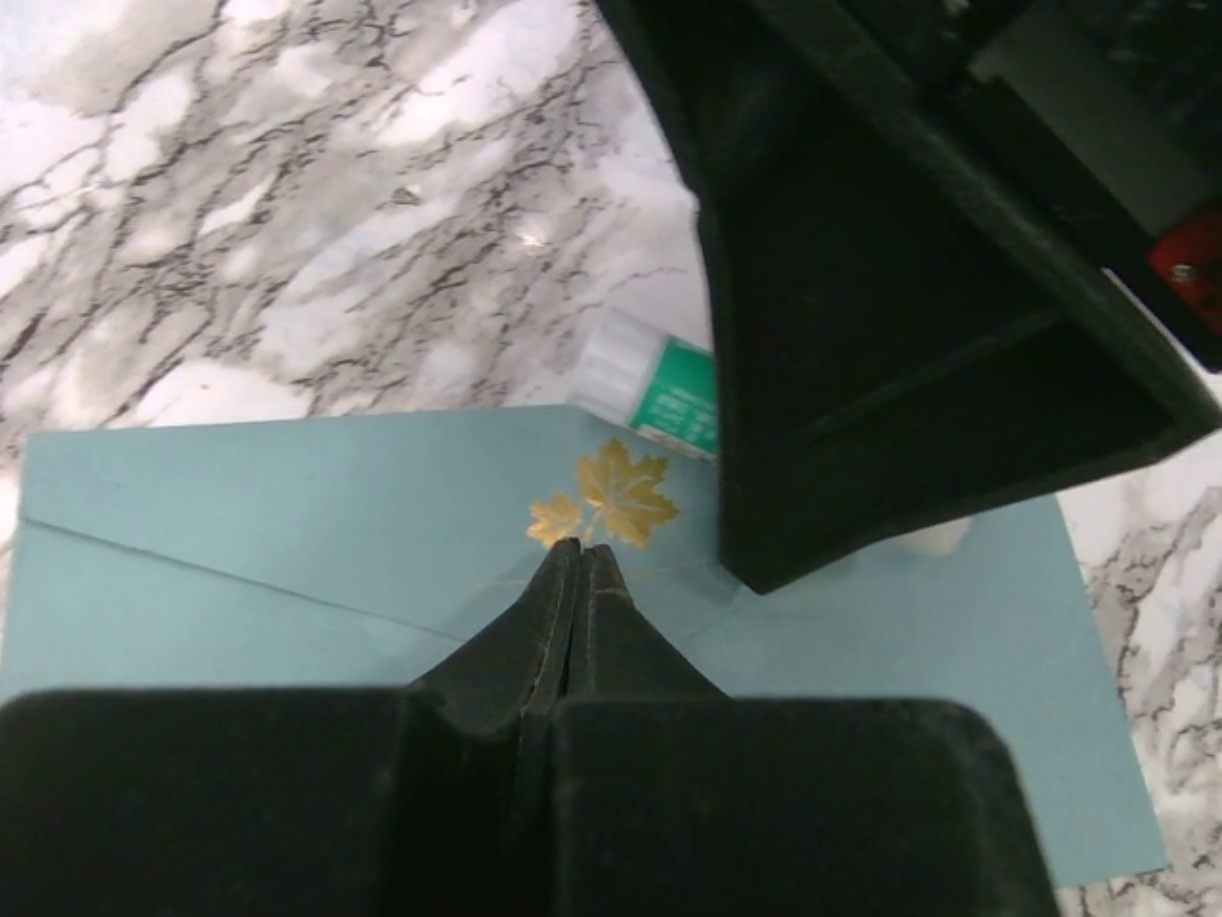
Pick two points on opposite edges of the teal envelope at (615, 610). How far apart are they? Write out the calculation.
Actual size ≈ 22.9 cm
Endpoints: (21, 505), (1117, 699)
Size in the image = sqrt((1117 - 21)^2 + (699 - 505)^2) = 1113 px
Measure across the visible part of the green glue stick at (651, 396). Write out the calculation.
Actual size ≈ 1.8 cm
Endpoints: (637, 431), (676, 338)
Size in the image = sqrt((676 - 637)^2 + (431 - 338)^2) = 101 px
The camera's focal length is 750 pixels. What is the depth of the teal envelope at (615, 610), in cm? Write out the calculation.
Depth = focal length * actual size / size in the image = 750 * 22.9 / 1113 = 15.4 cm
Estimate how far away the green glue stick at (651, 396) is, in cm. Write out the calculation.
Depth = focal length * actual size / size in the image = 750 * 1.8 / 101 = 13.4 cm
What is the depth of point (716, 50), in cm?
7.6
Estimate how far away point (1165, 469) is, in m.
0.18
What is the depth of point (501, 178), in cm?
18.5
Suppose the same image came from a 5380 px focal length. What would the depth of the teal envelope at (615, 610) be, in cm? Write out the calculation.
Depth = focal length * actual size / size in the image = 5380 * 22.9 / 1113 = 110.7 cm
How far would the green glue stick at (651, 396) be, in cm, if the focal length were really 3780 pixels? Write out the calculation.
Depth = focal length * actual size / size in the image = 3780 * 1.8 / 101 = 67.4 cm
